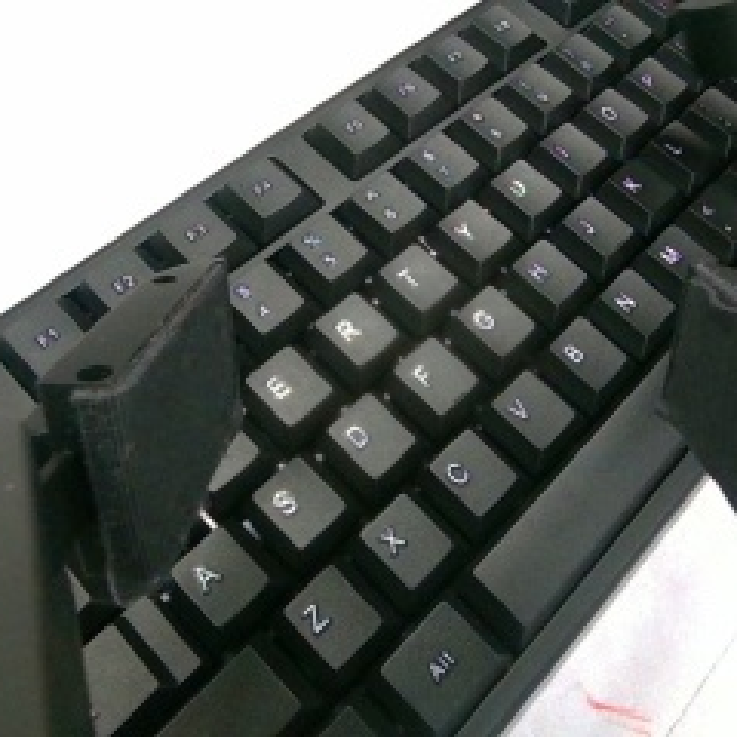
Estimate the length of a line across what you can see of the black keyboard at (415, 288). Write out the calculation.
Real span ≈ 13.0 cm
Opposite edges: (303, 118), (613, 587)
Span in the image = √((613 - 303)² + (587 - 118)²) = 562 px
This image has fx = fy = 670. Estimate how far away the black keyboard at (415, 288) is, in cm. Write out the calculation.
Distance = focal length · real span / span in the image = 670 · 13.0 / 562 = 15.5 cm
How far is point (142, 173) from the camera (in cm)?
17.8
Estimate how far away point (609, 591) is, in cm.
13.1
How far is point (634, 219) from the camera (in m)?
0.164
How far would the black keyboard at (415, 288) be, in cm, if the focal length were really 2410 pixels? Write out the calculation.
Distance = focal length · real span / span in the image = 2410 · 13.0 / 562 = 55.7 cm
